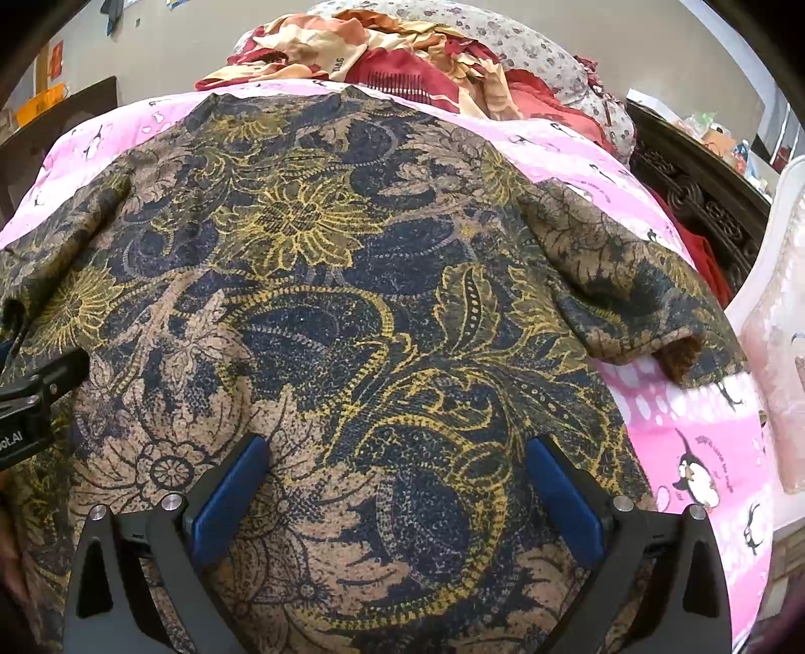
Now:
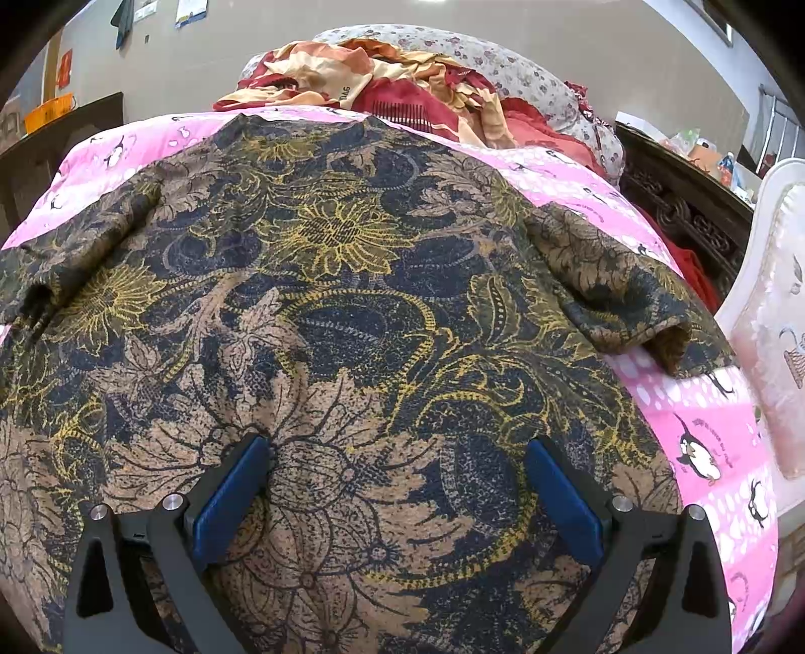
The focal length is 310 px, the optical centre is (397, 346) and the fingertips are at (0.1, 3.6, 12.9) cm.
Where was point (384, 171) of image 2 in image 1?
[358, 145]
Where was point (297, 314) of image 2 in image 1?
[242, 320]
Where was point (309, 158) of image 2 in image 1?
[277, 135]
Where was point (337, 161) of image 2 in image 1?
[307, 137]
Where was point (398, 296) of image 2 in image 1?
[356, 293]
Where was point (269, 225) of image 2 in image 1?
[228, 213]
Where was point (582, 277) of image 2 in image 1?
[581, 267]
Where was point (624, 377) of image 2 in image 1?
[622, 387]
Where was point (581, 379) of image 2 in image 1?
[564, 399]
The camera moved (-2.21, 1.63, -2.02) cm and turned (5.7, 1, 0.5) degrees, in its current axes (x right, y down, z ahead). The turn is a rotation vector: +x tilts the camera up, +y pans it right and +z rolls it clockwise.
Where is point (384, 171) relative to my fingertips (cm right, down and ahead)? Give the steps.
Match in image 1: (358, 145)
Lens distortion: too large to triangulate
Depth ≈ 22.2 cm
Right of the camera ≈ -1.0 cm
Down from the camera ≈ -14.2 cm
Offset = (right, down, depth) - fingertips = (-1.0, -14.2, 22.2) - (0.1, 3.6, 12.9) = (-1.1, -17.8, 9.3) cm
Between the fingers? no
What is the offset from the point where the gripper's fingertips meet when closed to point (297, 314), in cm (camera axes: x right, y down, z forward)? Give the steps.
Match in image 1: (242, 320)
Lens distortion: too large to triangulate
Depth ≈ 14.3 cm
Right of the camera ≈ -4.8 cm
Down from the camera ≈ -1.5 cm
Offset = (right, down, depth) - fingertips = (-4.8, -1.5, 14.3) - (0.1, 3.6, 12.9) = (-4.9, -5.1, 1.4) cm
Between the fingers? no
